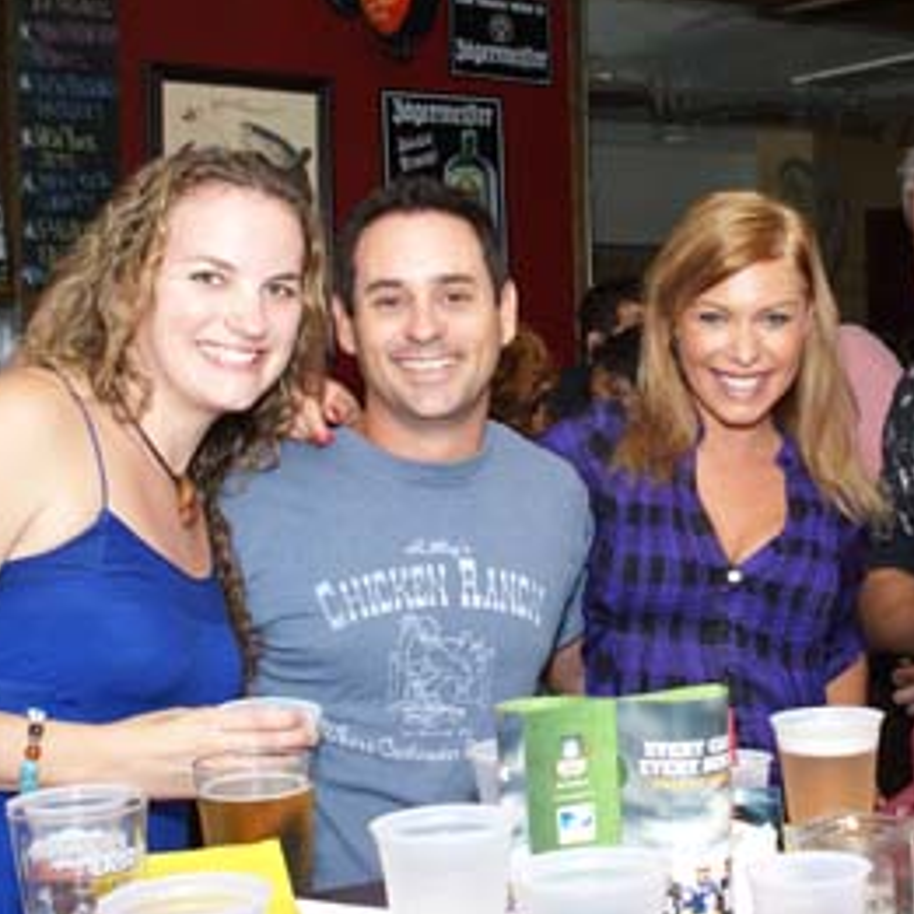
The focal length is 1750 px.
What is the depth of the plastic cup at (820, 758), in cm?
147.0
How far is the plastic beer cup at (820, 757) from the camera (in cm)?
147.0
